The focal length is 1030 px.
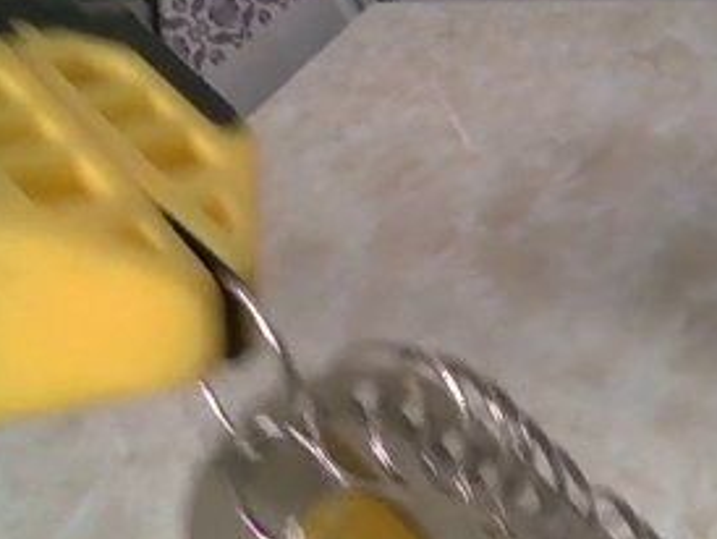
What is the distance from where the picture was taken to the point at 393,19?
0.87 meters

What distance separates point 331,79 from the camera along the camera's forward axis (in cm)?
83.9

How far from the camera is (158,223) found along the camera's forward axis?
140 millimetres

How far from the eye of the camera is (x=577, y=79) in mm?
641

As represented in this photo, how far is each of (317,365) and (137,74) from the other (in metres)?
0.41

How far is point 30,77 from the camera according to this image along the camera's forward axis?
158mm

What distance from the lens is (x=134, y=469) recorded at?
0.58 meters

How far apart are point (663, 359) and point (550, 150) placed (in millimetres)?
195

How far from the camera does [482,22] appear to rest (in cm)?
77.2

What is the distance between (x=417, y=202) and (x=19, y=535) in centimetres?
29.5

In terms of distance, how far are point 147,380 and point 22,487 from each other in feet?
1.74

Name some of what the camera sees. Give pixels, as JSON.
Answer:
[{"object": "keyring", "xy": [255, 349]}]

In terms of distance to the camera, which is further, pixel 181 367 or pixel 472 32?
pixel 472 32

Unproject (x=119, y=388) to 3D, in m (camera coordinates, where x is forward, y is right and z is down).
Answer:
(0.140, -0.031, 0.016)

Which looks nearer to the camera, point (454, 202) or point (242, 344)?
point (242, 344)

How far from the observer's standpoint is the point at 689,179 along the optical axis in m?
0.51

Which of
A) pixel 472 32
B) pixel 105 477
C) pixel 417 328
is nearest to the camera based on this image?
pixel 417 328

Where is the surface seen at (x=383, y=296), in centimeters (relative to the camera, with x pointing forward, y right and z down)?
(57.8, 1.5, 1.5)
